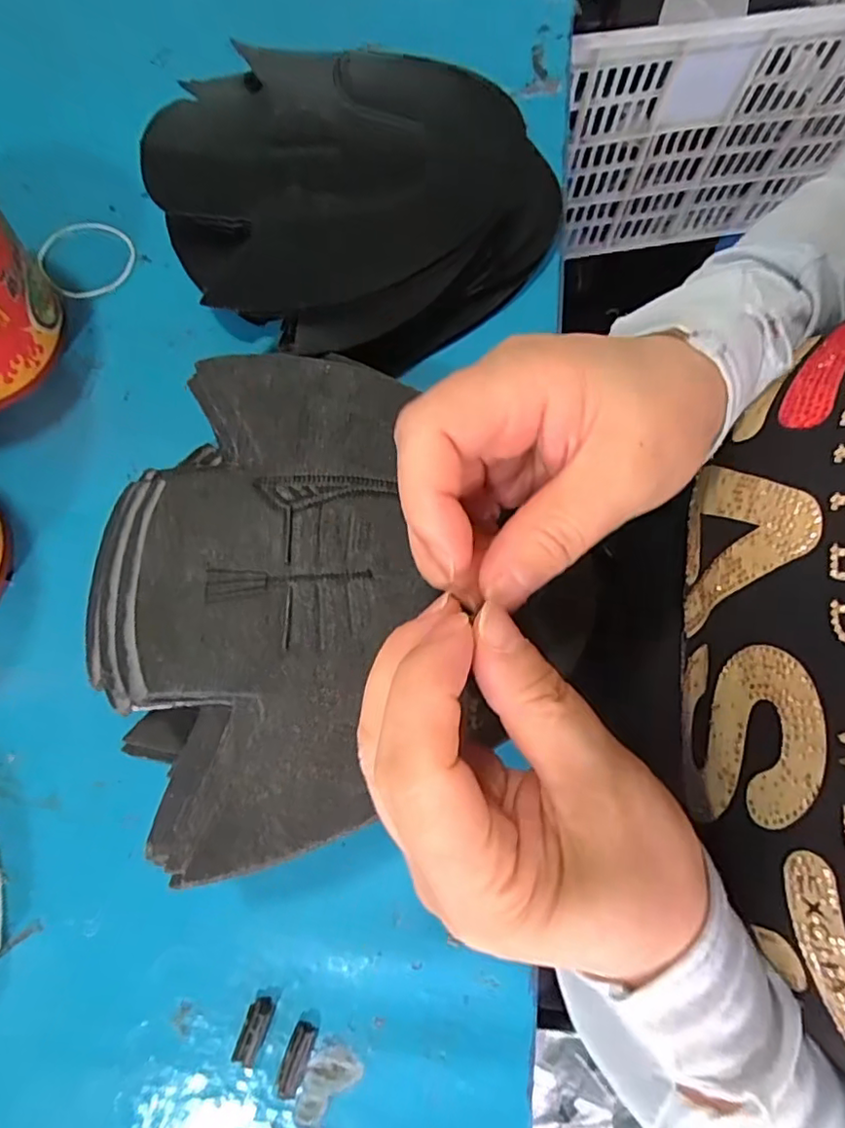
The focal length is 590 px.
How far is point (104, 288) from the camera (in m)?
0.350
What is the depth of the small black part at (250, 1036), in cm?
24.2
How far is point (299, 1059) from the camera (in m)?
0.238
